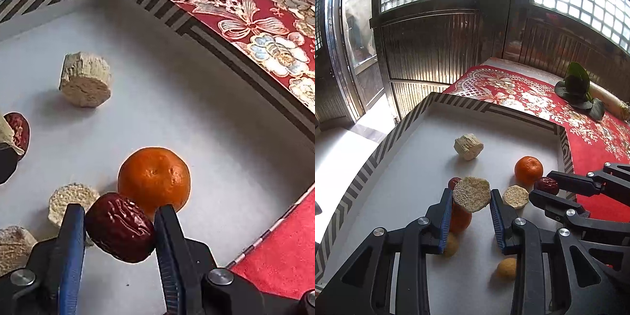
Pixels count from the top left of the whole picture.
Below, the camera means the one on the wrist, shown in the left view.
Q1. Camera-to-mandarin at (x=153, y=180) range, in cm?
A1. 13.9 cm

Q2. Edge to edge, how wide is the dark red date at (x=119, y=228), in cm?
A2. 2.7 cm

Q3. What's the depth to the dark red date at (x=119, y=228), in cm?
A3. 10.9 cm

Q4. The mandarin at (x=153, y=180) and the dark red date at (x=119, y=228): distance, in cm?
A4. 3.6 cm

